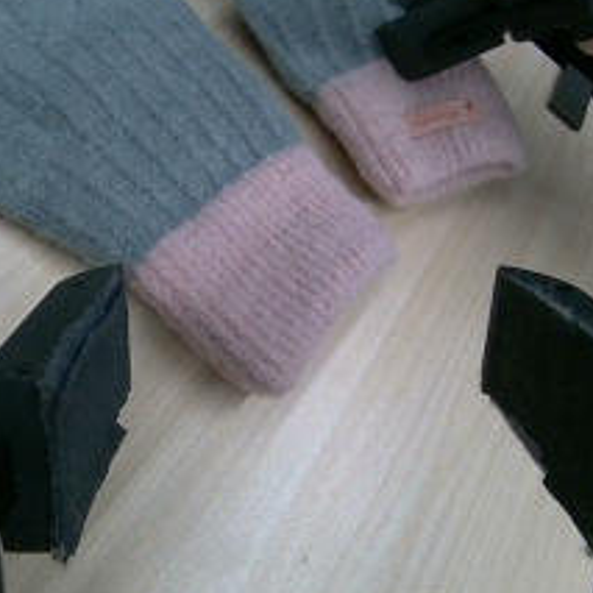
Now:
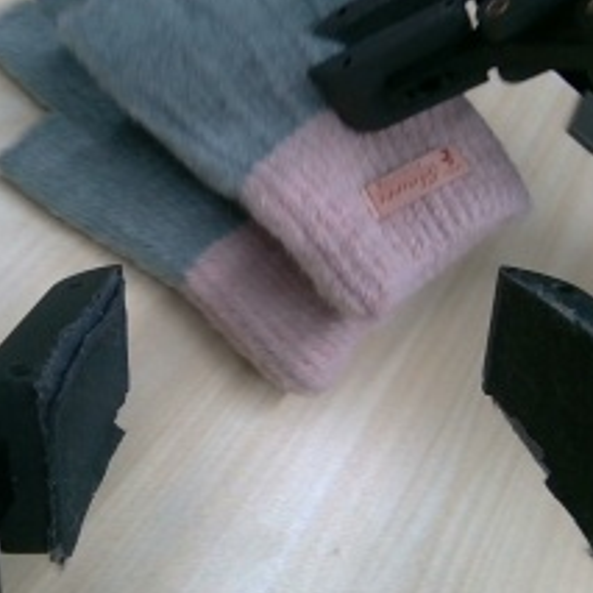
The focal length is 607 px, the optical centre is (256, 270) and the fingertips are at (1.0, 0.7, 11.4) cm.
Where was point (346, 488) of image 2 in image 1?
[314, 492]
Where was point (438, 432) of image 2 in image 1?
[412, 428]
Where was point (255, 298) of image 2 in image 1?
[212, 293]
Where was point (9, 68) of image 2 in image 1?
out of view
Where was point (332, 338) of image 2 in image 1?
[295, 335]
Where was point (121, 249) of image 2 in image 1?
[66, 244]
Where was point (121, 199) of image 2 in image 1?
[65, 189]
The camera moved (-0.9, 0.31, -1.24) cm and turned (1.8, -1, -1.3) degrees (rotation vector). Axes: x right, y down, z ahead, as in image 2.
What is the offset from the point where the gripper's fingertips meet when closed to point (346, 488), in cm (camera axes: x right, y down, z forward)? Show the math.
Same point in image 1: (314, 492)
Lens distortion: small
With the camera's turn undone = (314, 492) rotated by (-1.8, 1, 1.3) degrees = (320, 516)
Parallax in y = 516 - 488 = 28 px
Pixels from centre = 516 - 270 = 246 px
Depth = (focal length * move down - pixels from centre * move ahead) / parallax = (607 * 0.31 - 246 * (-1.24)) / 28 = (188.17 - (-305.04)) / 28 = 493.21 / 28 = 17.6 cm
Right of the camera = (x - centre x) * depth / focal length = (346 - 256) * 17.6 / 607 = 2.6 cm
Down from the camera = (y - centre y) * depth / focal length = (488 - 270) * 17.6 / 607 = 6.3 cm
Offset = (right, down, depth) - fingertips = (2.6, 6.3, 17.6) - (1.0, 0.7, 11.4) = (1.6, 5.6, 6.2) cm
Would the fingertips close on that exact spot? no
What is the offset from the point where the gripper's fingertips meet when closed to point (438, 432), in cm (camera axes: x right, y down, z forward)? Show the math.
Same point in image 1: (412, 428)
Lens distortion: small
With the camera's turn undone = (412, 428) rotated by (-1.8, 1, 1.3) degrees = (421, 453)
Parallax in y = 453 - 432 = 21 px
Pixels from centre = 453 - 270 = 183 px
Depth = (focal length * move down - pixels from centre * move ahead) / parallax = (607 * 0.31 - 183 * (-1.24)) / 21 = (188.17 - (-226.92)) / 21 = 415.09 / 21 = 19.8 cm
Right of the camera = (x - centre x) * depth / focal length = (438 - 256) * 19.8 / 607 = 5.9 cm
Down from the camera = (y - centre y) * depth / focal length = (432 - 270) * 19.8 / 607 = 5.3 cm
Offset = (right, down, depth) - fingertips = (5.9, 5.3, 19.8) - (1.0, 0.7, 11.4) = (4.9, 4.6, 8.4) cm
Would the fingertips close on that exact spot? no
